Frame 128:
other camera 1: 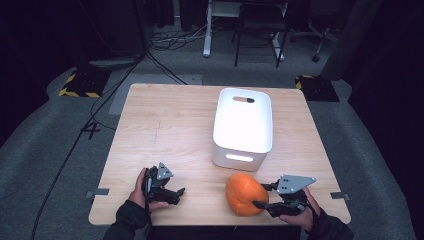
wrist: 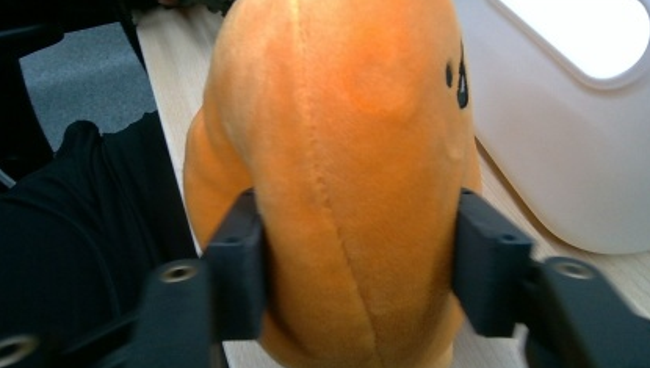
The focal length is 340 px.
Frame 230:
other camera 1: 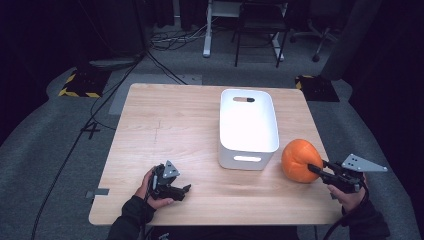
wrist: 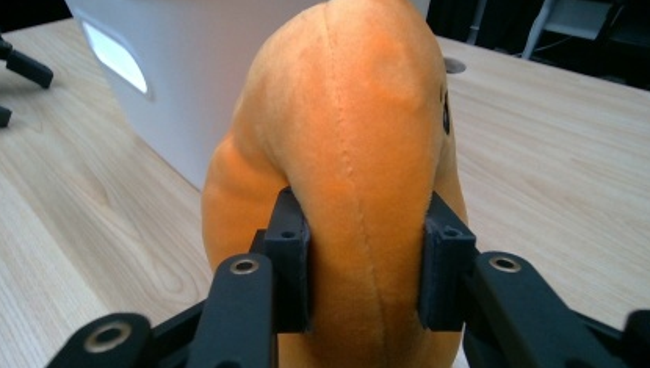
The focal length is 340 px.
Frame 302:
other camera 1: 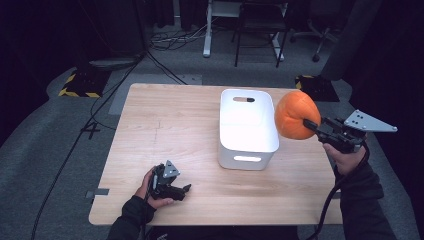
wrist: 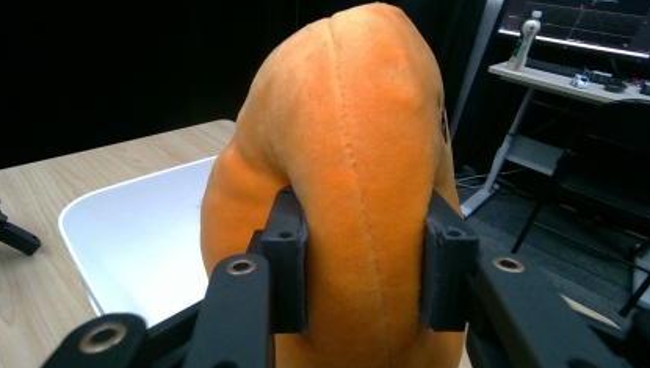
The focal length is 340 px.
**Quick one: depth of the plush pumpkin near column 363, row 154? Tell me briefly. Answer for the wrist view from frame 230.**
The plush pumpkin near column 363, row 154 sits about 0.072m away.

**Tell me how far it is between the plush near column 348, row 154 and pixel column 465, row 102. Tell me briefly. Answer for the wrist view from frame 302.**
They're about 2.087m apart.

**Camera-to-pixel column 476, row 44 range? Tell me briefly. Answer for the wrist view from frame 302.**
1.888m or so.

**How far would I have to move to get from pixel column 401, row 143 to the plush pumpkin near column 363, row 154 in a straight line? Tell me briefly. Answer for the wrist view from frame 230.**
Looks like 0.008m.

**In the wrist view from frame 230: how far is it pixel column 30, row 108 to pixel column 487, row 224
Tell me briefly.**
Best guess: 0.451m.

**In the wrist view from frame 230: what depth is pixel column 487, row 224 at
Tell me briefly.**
Looks like 0.240m.

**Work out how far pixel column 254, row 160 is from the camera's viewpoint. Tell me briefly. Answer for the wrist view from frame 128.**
0.075m.

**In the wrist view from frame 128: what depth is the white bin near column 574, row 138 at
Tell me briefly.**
Depth: 0.147m.

